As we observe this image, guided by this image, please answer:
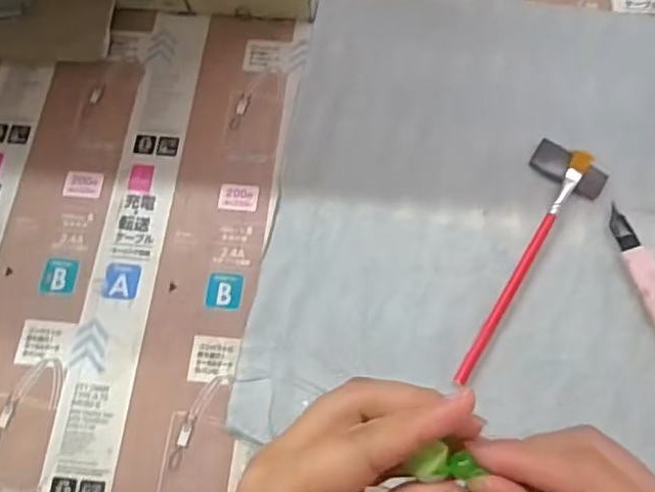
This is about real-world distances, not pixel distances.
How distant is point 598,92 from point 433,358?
0.637 ft

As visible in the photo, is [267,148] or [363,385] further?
[267,148]

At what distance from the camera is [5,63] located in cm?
38.8

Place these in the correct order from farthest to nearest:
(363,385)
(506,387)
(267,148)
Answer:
(267,148) > (506,387) > (363,385)

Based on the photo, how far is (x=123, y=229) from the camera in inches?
14.22

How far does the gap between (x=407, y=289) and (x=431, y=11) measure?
0.613 ft

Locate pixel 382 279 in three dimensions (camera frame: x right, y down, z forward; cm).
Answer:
(3.2, 1.7, 34.6)

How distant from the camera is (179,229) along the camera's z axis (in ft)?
1.179

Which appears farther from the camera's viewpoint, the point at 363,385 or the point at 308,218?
the point at 308,218

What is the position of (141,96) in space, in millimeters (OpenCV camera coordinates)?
(-120, -97, 380)

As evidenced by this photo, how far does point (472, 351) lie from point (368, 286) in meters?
0.065

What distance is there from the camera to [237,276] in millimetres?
351

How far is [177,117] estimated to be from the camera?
1.236 ft

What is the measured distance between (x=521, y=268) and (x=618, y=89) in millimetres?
136

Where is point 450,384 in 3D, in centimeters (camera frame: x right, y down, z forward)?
(6.6, 7.1, 33.0)

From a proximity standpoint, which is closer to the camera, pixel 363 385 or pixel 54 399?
pixel 363 385

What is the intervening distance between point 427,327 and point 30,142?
26.9cm

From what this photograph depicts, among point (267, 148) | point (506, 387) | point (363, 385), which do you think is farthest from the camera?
point (267, 148)

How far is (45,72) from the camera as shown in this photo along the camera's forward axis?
0.388 m

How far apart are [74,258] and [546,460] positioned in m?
0.275

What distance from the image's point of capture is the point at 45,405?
341mm

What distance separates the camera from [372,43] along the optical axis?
1.237 feet

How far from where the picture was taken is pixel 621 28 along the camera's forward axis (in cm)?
37.2
